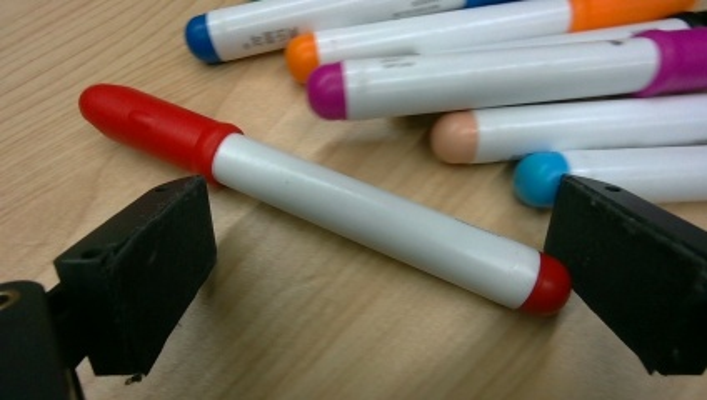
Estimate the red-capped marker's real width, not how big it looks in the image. Approx. 1.3 cm.
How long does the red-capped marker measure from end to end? Approx. 12.6 cm.
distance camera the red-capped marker Approx. 8.7 cm.
